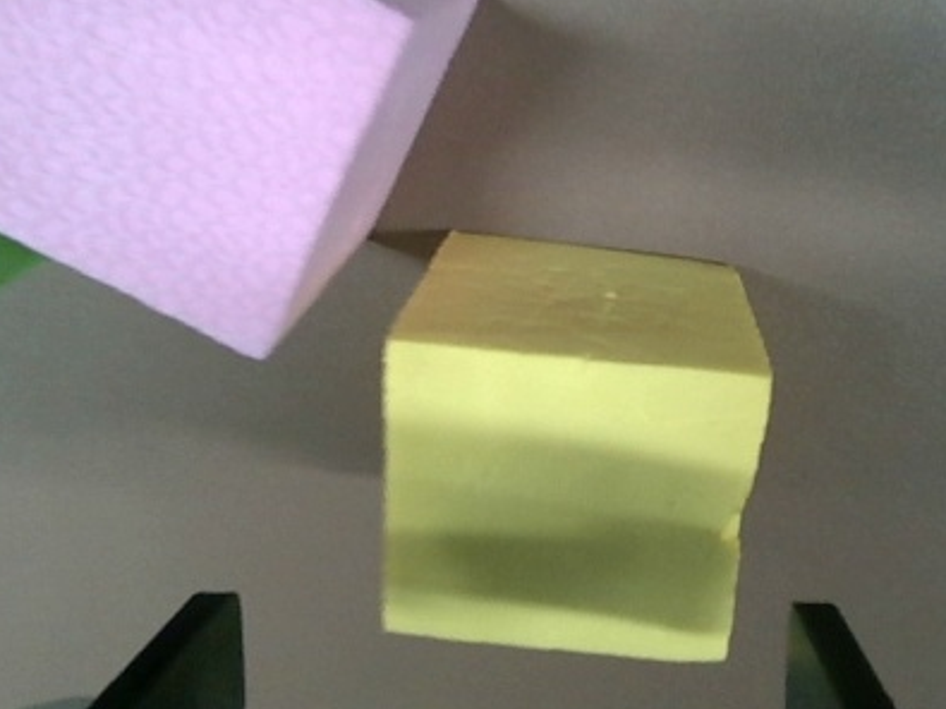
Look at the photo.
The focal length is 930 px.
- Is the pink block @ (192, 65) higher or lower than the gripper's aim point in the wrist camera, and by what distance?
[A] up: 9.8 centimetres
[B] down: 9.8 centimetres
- A
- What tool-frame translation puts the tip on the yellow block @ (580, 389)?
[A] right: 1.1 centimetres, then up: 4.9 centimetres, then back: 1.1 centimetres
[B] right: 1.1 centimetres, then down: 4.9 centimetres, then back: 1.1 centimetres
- A
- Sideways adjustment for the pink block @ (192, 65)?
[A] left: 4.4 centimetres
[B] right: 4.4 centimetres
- A
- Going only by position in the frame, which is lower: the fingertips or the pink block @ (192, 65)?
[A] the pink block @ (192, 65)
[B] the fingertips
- B
